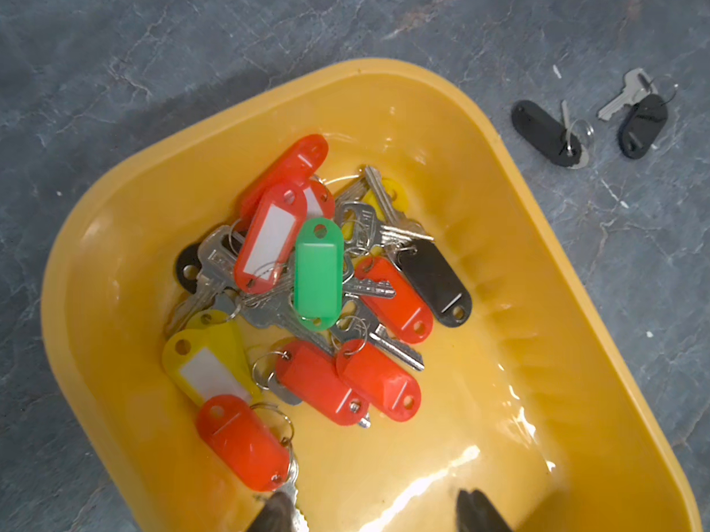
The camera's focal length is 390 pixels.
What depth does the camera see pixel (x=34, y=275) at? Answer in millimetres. 172 mm or so.
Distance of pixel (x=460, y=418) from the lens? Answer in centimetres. I'd estimate 19.5 cm.
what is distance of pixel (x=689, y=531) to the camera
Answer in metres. It's roughly 0.140 m from the lens.
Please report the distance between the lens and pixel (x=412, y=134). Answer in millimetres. About 173 mm from the camera.
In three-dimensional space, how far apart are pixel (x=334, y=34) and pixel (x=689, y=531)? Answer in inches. That's roughly 10.7 in.
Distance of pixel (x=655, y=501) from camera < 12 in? yes
